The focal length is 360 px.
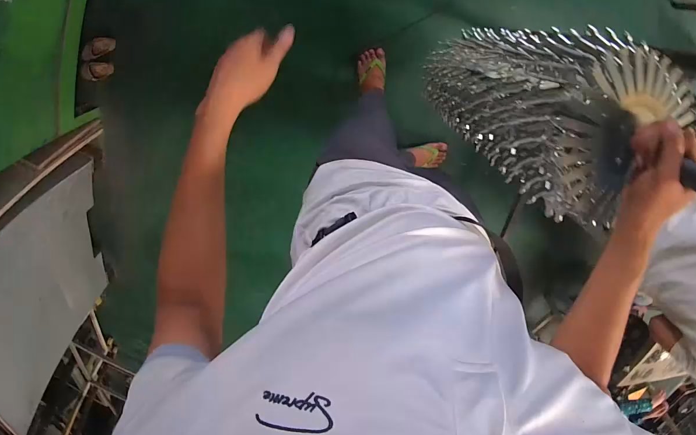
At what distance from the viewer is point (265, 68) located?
41.1 cm

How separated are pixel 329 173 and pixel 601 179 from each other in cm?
35.1

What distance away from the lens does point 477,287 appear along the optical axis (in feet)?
0.947

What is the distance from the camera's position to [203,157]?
1.190ft

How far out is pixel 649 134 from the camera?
0.781 feet

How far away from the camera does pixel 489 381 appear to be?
190 mm

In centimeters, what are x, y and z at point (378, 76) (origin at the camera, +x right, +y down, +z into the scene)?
(10.0, -51.8, 125.6)

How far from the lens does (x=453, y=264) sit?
315 mm

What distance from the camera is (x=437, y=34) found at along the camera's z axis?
1.243 metres

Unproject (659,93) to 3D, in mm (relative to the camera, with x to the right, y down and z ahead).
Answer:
(324, -124, 256)

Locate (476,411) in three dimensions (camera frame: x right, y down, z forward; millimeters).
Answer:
(63, 110, 168)

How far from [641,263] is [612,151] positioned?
127 mm

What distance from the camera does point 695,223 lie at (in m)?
0.616

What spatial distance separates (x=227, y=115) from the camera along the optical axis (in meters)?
0.383

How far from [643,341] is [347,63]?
173.1 centimetres
